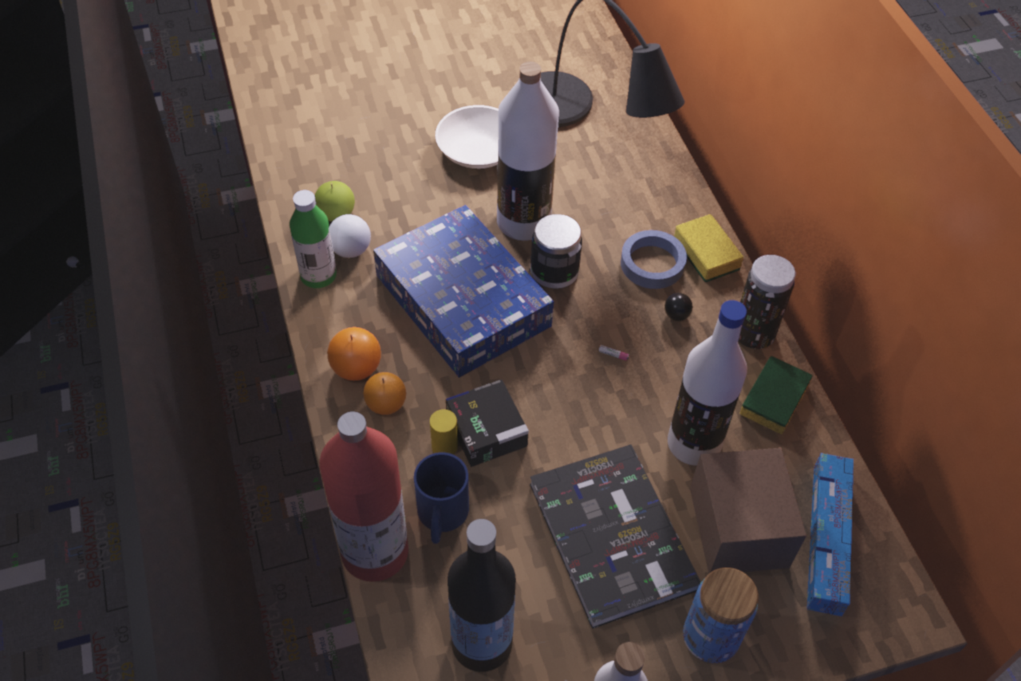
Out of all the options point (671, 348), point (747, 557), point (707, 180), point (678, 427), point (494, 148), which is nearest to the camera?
point (747, 557)

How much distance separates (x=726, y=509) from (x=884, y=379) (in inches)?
16.05

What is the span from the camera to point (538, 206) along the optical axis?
1.710 meters

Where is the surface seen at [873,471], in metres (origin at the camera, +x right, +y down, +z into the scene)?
(0.568, 0.205, 1.731)

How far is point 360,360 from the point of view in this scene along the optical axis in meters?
1.551

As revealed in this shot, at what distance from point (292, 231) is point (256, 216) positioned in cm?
149.9

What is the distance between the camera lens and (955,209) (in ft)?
4.499

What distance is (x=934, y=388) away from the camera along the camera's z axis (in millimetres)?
1508

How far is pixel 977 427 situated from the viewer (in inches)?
56.34

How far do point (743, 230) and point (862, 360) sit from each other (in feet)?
1.323

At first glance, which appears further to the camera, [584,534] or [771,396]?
[771,396]

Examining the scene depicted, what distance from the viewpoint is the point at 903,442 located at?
63.81 inches

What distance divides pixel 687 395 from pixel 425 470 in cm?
35.4

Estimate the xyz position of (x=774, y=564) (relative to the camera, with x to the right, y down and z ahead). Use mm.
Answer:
(340, 290, 1425)

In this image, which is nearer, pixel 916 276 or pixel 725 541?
pixel 725 541

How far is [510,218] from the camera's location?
173.4cm

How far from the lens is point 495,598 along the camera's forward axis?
119.5cm
